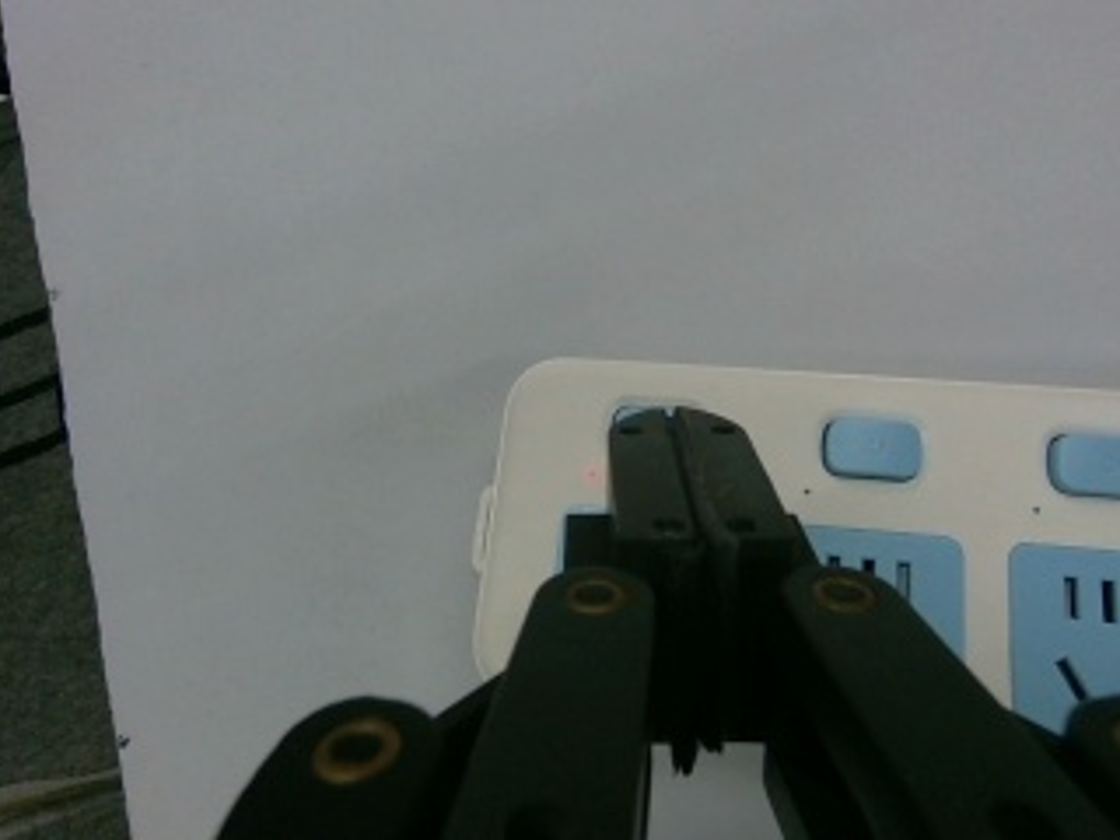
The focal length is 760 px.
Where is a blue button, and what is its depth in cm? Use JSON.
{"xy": [869, 446], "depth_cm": 14.6}
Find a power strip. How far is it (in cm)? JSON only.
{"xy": [1107, 533], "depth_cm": 13.9}
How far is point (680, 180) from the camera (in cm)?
20.2
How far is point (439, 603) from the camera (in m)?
0.179
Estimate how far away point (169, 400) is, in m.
0.202
